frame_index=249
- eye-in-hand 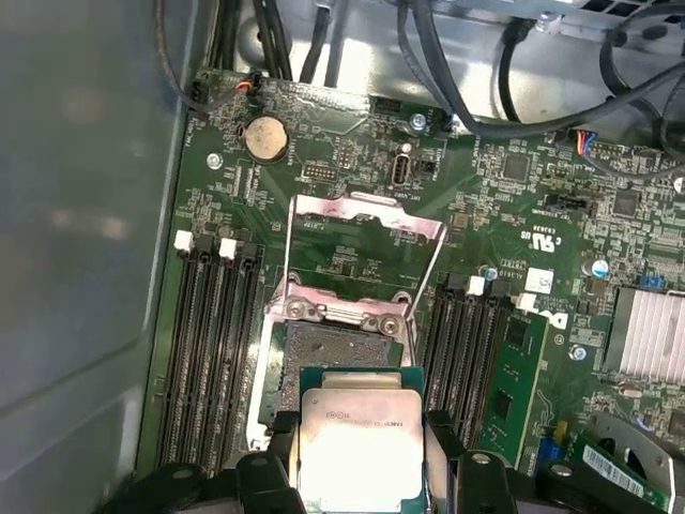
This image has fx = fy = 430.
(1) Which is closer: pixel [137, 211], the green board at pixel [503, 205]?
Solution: Pixel [137, 211].
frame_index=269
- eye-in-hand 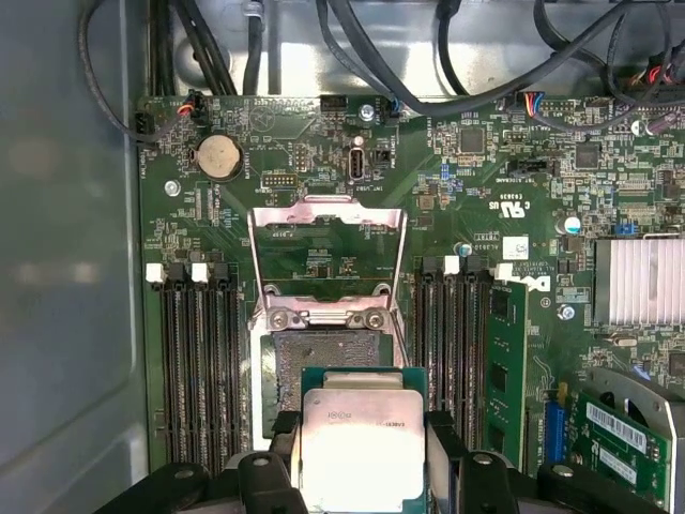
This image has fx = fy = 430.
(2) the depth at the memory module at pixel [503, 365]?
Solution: 8 inches.
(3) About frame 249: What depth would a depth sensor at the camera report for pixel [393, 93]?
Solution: 9 inches.
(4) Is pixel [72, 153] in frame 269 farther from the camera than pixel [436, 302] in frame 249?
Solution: No.
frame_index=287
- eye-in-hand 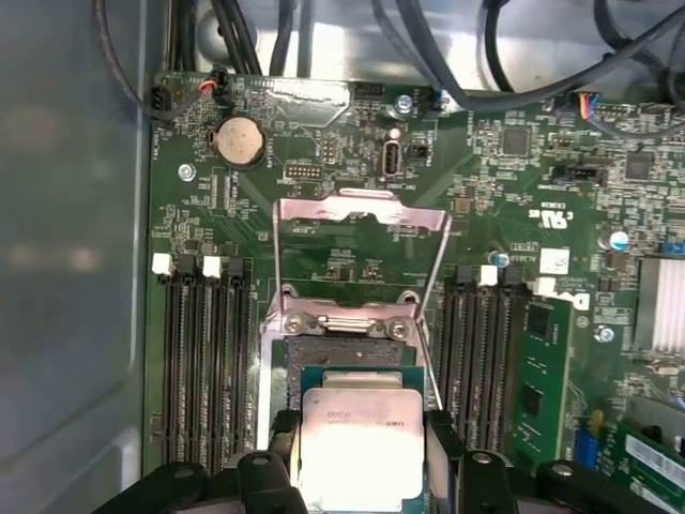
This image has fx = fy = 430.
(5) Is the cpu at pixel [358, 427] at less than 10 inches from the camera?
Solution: Yes.
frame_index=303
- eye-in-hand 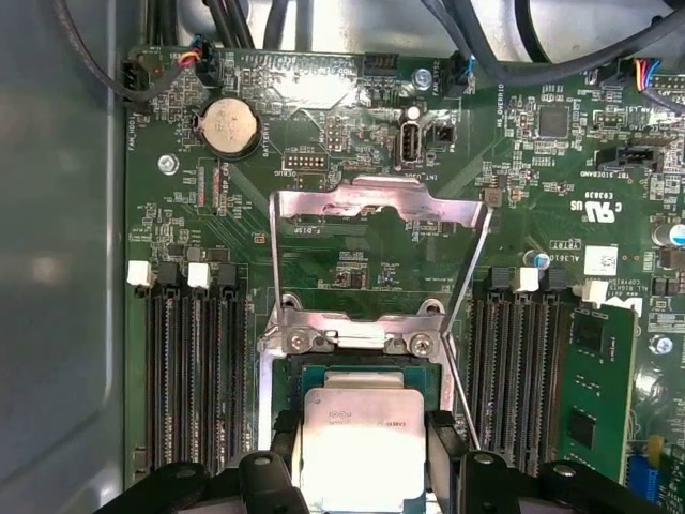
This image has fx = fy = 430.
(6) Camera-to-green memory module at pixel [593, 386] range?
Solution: 6 inches.
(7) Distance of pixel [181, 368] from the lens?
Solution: 6 inches.
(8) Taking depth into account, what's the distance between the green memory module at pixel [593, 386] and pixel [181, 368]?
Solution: 6 inches.
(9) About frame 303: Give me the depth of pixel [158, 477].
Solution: 4 inches.
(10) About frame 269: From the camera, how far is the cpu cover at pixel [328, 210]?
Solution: 8 inches.
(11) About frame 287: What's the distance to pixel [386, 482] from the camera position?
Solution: 6 inches.
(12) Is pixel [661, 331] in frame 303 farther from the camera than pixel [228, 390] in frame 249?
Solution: No.
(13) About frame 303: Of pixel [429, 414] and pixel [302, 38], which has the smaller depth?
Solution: Pixel [429, 414].
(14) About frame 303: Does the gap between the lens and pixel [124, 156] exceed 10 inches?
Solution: No.
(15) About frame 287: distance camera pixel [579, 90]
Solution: 8 inches.
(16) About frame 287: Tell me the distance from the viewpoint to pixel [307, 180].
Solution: 7 inches.
